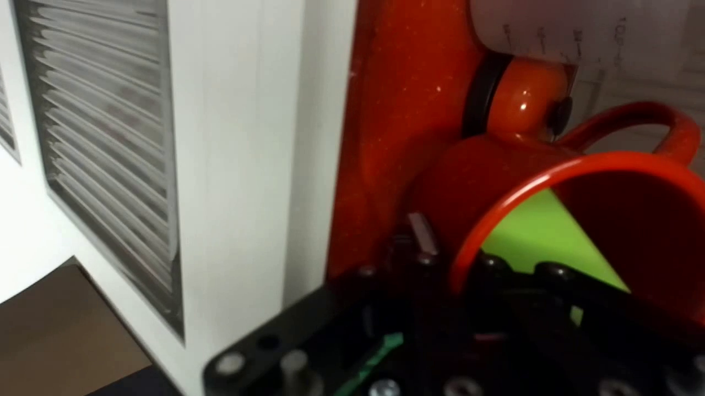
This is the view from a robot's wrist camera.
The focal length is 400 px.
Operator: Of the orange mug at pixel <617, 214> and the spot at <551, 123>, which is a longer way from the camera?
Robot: The spot at <551, 123>.
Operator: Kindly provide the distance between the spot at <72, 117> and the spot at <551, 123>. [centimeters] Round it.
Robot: ~28 centimetres.
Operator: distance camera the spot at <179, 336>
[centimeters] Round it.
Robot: ~18 centimetres.
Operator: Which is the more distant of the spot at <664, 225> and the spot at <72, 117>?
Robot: The spot at <72, 117>.
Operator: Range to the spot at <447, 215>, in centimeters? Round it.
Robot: ~15 centimetres.
